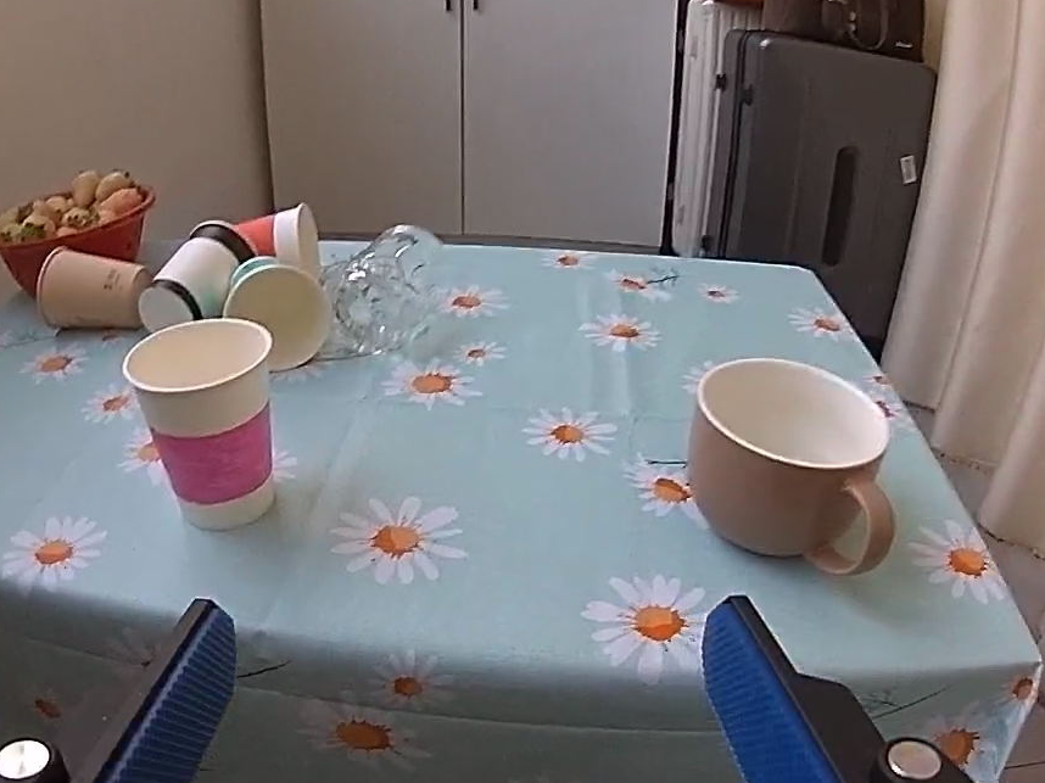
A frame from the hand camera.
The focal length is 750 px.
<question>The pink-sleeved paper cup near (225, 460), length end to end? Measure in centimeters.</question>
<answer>11 centimeters</answer>
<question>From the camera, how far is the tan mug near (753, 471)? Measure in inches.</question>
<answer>12 inches</answer>
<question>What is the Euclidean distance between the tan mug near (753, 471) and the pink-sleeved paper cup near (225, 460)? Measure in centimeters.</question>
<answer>24 centimeters</answer>
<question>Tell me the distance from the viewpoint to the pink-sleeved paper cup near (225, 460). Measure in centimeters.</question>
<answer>35 centimeters</answer>
